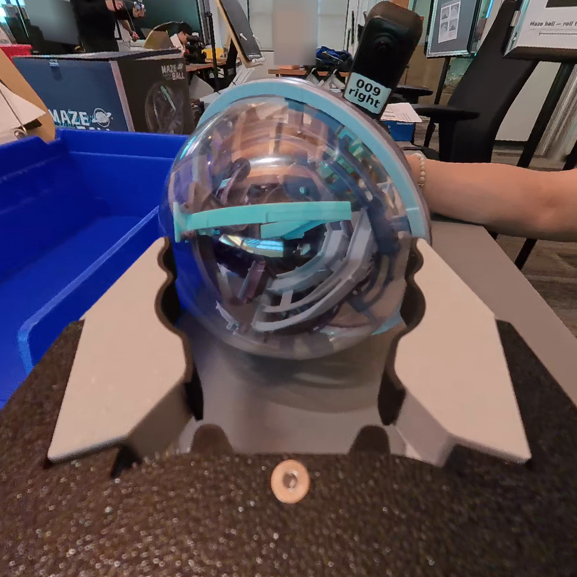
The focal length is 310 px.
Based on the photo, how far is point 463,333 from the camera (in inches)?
3.29

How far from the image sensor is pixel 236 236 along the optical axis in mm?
139

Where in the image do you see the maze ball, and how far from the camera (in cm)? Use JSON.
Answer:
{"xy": [293, 217], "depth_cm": 12.7}

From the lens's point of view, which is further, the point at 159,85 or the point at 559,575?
the point at 159,85

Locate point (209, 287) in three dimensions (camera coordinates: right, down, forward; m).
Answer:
(-0.038, -0.002, 0.153)

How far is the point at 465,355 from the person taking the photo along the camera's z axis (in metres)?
0.08

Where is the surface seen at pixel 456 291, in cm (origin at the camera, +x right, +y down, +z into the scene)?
(5.3, 0.0, 9.8)

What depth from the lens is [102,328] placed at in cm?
8.5

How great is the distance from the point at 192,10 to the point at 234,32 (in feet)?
17.04

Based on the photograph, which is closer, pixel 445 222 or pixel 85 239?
pixel 85 239

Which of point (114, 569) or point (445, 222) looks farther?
point (445, 222)

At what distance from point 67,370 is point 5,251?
314mm

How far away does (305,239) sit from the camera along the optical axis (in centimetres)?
13.9

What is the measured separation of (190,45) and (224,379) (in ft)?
16.47

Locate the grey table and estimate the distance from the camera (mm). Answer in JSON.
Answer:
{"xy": [484, 282], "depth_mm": 302}

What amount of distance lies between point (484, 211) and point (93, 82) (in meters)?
0.54

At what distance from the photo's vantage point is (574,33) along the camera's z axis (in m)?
0.57

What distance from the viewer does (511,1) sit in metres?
1.05

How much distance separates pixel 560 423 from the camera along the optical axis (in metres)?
0.06
